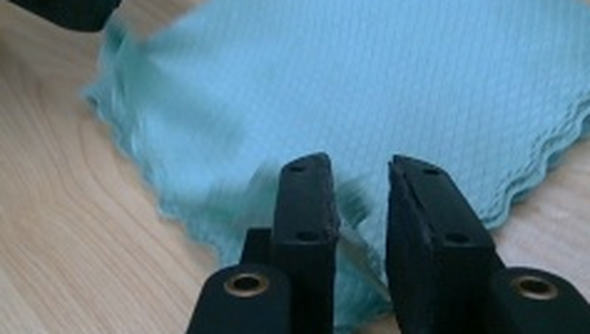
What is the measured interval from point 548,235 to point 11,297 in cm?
14.1

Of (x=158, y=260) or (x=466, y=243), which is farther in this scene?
(x=158, y=260)

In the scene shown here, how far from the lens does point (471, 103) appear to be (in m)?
0.148

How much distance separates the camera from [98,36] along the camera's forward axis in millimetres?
206

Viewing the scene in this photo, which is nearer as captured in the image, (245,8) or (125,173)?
(125,173)

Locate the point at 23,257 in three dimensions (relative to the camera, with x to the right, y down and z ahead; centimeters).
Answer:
(-7.6, 2.6, 15.4)

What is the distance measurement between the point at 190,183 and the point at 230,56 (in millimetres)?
49

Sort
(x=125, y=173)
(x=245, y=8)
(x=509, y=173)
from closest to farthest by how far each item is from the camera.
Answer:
(x=509, y=173), (x=125, y=173), (x=245, y=8)

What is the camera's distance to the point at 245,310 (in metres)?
0.064

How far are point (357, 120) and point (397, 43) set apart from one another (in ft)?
0.106

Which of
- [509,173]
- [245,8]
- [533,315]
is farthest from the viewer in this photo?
[245,8]

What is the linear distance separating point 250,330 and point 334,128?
98 mm

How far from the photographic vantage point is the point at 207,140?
0.517 ft

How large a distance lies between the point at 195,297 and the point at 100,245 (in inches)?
1.35

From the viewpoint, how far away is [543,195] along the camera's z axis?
133 mm

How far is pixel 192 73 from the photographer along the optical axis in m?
0.174

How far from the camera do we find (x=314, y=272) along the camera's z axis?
0.240ft

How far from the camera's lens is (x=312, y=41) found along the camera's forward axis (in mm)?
175

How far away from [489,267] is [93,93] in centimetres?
14.8

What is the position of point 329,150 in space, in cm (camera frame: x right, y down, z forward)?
(1.0, -0.4, 14.6)

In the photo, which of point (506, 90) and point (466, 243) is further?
point (506, 90)

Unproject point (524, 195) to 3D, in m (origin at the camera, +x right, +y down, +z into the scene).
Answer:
(0.057, 0.007, 0.133)

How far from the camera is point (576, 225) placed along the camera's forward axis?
5.01 inches
